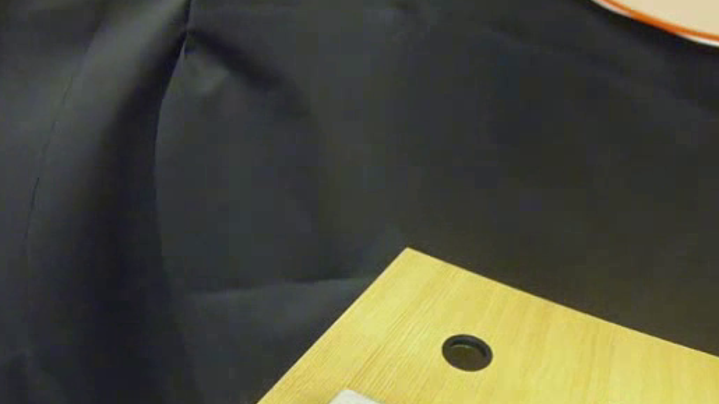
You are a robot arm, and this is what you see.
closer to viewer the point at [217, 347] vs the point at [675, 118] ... The point at [675, 118]
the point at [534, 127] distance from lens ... 416 millimeters
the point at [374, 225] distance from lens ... 593 millimeters
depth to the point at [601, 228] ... 431 millimeters
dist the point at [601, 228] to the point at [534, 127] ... 148 millimeters
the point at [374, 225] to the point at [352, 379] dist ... 240 millimeters
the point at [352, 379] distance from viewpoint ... 424 millimeters
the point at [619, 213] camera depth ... 408 millimeters
